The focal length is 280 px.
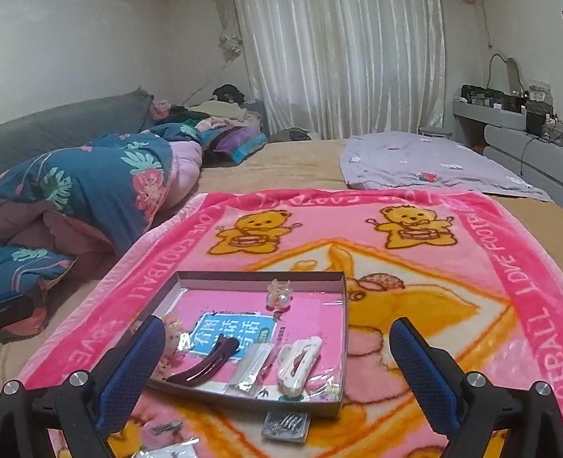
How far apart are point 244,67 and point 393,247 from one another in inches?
105.88

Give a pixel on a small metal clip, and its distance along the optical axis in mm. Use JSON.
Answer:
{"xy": [164, 428], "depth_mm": 220}

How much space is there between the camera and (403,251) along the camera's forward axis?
0.509 metres

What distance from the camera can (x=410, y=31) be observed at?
202.1 cm

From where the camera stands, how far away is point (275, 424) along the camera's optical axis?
0.227 metres

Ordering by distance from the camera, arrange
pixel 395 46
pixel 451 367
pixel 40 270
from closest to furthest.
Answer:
pixel 451 367 < pixel 40 270 < pixel 395 46

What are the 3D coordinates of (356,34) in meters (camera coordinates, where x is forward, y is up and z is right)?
(2.145, 1.893, 0.724)

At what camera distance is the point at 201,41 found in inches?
94.64

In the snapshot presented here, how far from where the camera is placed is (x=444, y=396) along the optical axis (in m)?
0.061

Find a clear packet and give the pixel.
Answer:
[255,367]

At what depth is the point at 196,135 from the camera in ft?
4.096

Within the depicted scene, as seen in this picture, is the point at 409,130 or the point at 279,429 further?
the point at 409,130

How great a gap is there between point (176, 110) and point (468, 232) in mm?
2230

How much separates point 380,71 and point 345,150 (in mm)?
1584

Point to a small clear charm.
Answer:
(279, 292)

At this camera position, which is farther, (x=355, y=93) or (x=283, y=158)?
(x=355, y=93)

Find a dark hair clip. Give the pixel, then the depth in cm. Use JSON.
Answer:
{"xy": [207, 362], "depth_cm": 30.3}

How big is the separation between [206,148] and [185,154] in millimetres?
313

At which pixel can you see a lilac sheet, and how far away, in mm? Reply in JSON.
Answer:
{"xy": [425, 163], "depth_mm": 1000}

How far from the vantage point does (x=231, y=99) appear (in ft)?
8.477

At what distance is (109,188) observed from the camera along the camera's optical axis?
56.3 cm

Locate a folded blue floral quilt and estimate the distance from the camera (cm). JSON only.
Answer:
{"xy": [76, 190], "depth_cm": 49.4}

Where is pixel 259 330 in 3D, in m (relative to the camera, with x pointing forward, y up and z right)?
(0.374, -0.142, -0.032)
